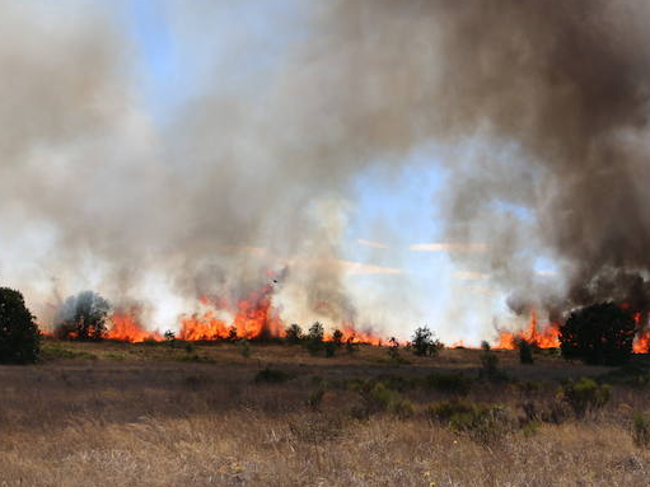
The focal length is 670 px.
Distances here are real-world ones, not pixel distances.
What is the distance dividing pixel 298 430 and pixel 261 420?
1836 mm

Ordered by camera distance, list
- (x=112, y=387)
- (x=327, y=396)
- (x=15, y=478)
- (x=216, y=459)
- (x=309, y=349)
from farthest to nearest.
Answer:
1. (x=309, y=349)
2. (x=112, y=387)
3. (x=327, y=396)
4. (x=216, y=459)
5. (x=15, y=478)

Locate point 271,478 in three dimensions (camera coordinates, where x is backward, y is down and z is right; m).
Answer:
(-8.74, 2.99, -0.66)

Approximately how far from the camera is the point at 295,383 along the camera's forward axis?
84.6 ft

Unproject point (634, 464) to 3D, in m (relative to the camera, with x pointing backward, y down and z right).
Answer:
(-9.91, 3.32, 4.65)

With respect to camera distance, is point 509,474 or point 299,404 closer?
point 509,474

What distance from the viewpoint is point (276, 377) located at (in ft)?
90.2

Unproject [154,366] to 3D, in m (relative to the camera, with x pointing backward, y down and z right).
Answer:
(-41.20, 7.34, -10.08)

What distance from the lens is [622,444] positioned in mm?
11739

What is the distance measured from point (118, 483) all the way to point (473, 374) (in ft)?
90.0

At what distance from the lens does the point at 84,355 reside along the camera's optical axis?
61.6 m

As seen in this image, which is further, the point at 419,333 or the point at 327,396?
the point at 419,333

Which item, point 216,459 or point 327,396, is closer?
point 216,459

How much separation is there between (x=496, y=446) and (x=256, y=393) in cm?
1059

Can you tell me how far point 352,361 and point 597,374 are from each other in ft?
70.1

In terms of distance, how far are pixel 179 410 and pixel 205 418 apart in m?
2.46

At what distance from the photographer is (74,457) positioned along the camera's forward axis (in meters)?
9.97

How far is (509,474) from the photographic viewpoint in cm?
895

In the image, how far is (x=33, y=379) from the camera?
94.4 ft

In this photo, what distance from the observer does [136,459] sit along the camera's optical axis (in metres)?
9.92

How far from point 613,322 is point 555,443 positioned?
6312 centimetres

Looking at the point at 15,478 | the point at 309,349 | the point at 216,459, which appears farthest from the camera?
the point at 309,349

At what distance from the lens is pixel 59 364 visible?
163 ft
